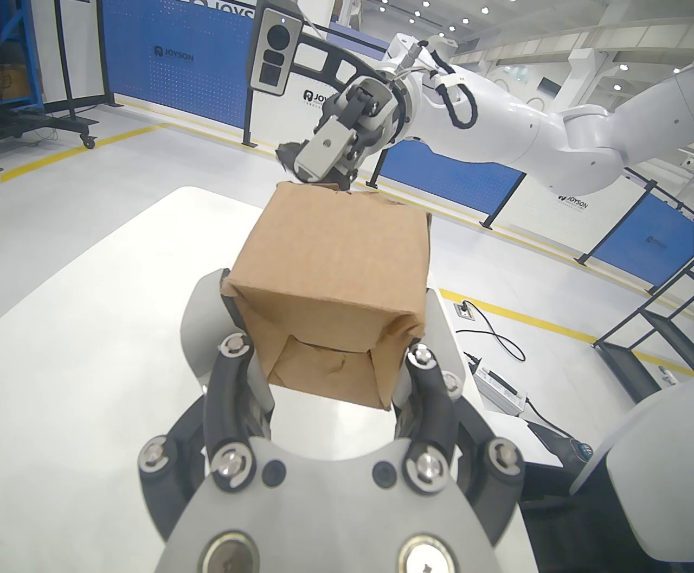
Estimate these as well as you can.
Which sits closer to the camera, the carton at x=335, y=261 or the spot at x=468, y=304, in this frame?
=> Pretty sure it's the carton at x=335, y=261.
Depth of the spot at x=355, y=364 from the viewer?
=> 123 millimetres.
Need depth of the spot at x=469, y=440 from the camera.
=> Estimated at 77 millimetres.
